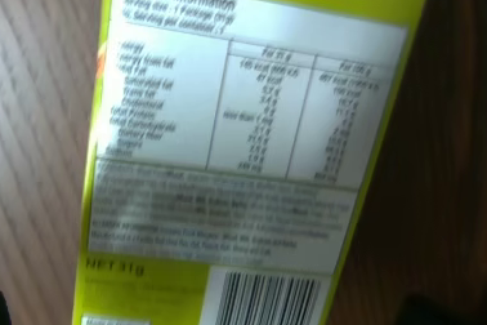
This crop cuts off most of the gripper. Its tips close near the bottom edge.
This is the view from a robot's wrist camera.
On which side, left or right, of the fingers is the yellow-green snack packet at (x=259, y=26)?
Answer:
Right
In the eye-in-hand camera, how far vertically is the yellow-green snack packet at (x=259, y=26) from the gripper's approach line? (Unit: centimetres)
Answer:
Up: 5.8 centimetres
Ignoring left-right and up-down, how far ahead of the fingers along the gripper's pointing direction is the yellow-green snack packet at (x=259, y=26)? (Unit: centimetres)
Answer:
Roughly 3.5 centimetres
